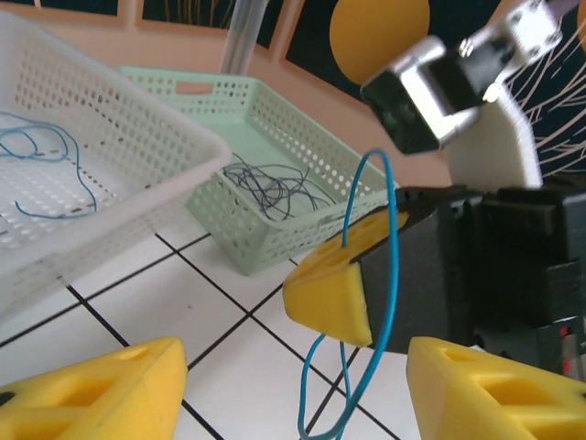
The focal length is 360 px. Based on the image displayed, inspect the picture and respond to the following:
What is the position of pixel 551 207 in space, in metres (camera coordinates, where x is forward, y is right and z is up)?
(0.118, 0.086, 0.005)

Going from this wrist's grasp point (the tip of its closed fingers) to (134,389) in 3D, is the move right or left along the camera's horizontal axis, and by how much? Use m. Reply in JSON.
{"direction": "left", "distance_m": 0.031}

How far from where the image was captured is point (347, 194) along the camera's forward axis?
554 mm

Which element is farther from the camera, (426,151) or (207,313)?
(207,313)

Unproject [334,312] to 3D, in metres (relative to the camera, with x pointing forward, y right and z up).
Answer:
(0.141, 0.017, -0.035)

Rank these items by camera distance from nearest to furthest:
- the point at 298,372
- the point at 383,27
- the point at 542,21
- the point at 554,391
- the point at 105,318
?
the point at 554,391
the point at 542,21
the point at 105,318
the point at 298,372
the point at 383,27

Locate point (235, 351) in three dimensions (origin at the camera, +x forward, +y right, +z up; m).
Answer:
(0.308, -0.047, -0.110)

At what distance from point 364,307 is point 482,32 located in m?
0.11

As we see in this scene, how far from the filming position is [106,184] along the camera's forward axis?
0.40 meters

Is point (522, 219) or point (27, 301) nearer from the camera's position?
point (522, 219)

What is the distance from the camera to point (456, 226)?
0.14 meters

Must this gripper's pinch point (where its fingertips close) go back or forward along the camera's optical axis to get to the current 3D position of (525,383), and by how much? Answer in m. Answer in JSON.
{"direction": "back", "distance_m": 0.024}

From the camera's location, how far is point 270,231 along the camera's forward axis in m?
0.33

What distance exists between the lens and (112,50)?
550 millimetres

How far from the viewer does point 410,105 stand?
142 millimetres

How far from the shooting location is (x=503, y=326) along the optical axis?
136mm

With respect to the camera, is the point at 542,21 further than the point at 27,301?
No

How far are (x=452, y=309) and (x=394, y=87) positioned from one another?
91 mm

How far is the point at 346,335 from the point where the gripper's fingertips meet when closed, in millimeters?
51

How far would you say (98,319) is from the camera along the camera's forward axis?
0.936 ft

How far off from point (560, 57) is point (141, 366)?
2.139 ft

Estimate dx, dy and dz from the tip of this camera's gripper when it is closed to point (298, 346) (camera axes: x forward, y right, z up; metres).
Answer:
(0.243, 0.006, -0.081)

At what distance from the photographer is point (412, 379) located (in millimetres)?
92

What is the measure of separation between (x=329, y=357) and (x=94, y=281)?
0.721 ft

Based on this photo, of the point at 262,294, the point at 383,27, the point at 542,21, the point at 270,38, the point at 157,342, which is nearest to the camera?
the point at 157,342

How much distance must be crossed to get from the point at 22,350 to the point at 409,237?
0.883 feet

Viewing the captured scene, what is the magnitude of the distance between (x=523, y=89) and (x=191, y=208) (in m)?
0.52
